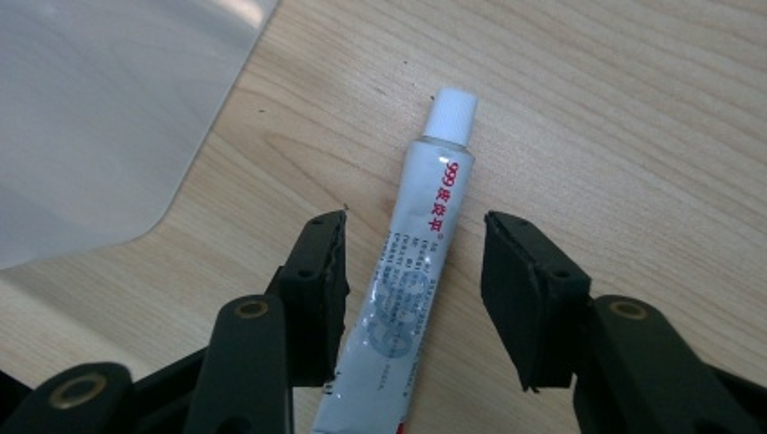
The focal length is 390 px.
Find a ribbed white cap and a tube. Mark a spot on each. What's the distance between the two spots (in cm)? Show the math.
Ribbed white cap: pixel (451, 116), depth ≈ 12.2 cm
Tube: pixel (366, 400), depth ≈ 13.5 cm
Difference in the image plane ≈ 9.8 cm
Depth difference = 13.5 - 12.2 = 1.3 cm
Total distance = sqrt(difference in the image plane^2 + depth difference^2) = sqrt(9.8^2 + 1.3^2) = 9.9 cm
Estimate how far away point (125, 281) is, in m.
0.15
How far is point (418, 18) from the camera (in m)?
0.14
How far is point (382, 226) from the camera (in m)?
0.14
